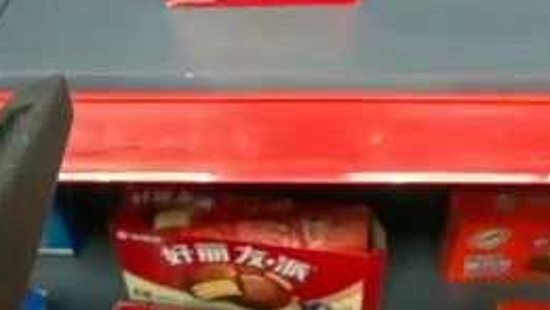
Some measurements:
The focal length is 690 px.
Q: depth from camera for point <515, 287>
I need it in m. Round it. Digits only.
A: 0.70
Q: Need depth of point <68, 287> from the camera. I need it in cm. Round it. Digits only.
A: 71
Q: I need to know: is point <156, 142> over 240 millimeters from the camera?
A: Yep
